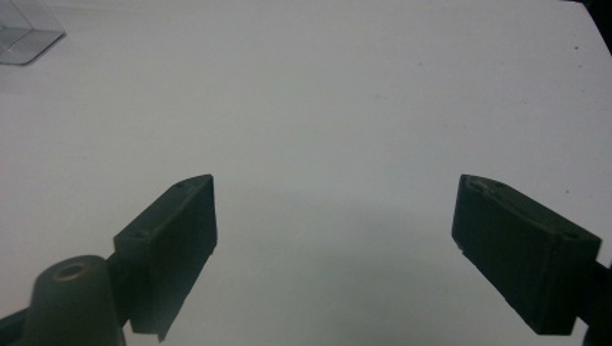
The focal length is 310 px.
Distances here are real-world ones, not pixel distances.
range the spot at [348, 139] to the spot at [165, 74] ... 17 centimeters
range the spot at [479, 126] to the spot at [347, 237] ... 12 centimeters
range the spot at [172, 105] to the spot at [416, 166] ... 18 centimeters
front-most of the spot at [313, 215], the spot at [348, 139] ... the spot at [313, 215]
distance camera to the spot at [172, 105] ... 24 centimeters
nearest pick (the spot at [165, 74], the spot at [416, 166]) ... the spot at [416, 166]
